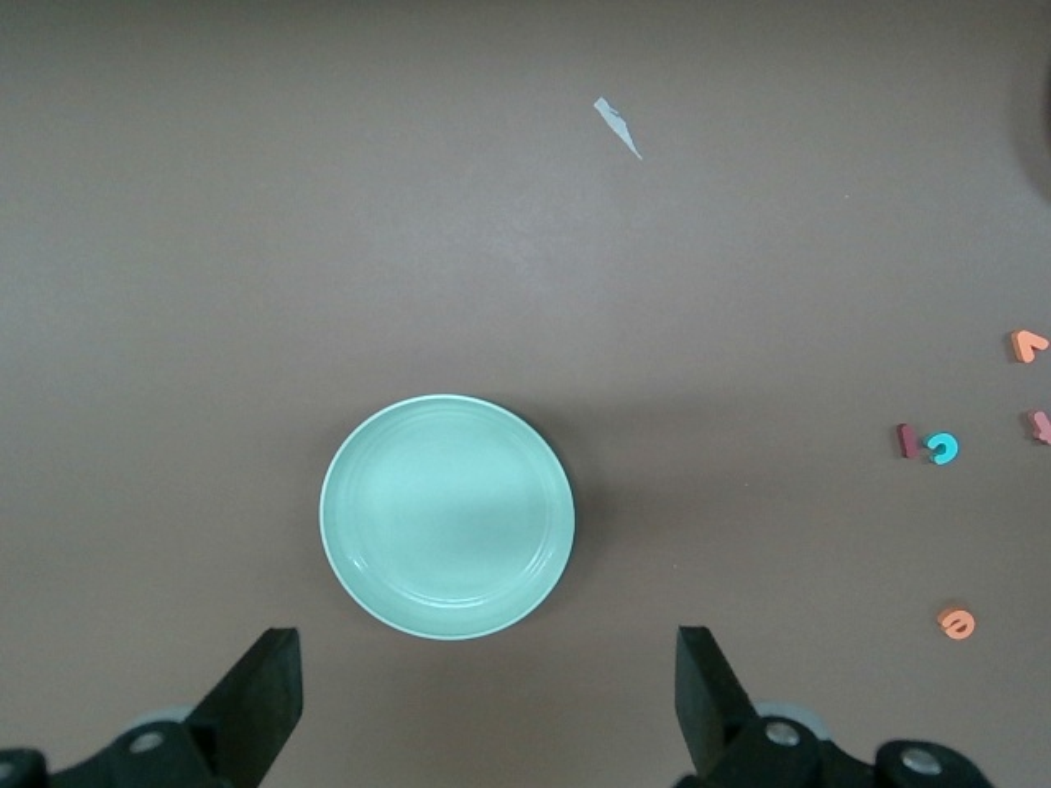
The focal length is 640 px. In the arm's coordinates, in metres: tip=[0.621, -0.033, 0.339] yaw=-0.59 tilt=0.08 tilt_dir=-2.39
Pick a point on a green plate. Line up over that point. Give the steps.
Green plate: pixel (449, 514)
Going straight down, the gripper lands at: (525, 407)
Gap right in the picture ≈ -0.063 m
Gap up in the picture ≈ -0.083 m
Picture right, in the arm's axes = (cos(yaw), sin(yaw)) = (cos(-0.59), sin(-0.59)) = (0.831, -0.556)
Picture up, in the arm's axes = (-sin(yaw), cos(yaw)) = (0.556, 0.831)
Move = gap right · picture right + gap up · picture up = -0.063 · (0.831, -0.556) + (-0.083) · (0.556, 0.831) = (-0.099, -0.034) m
Goal = tip + move = (0.621, -0.033) + (-0.099, -0.034) = (0.522, -0.067) m
Length of the move = √((-0.099)² + (-0.034)²) = 0.105 m
Lined up to begin with (within 0.02 m)? 0.105 ≥ 0.02, so no
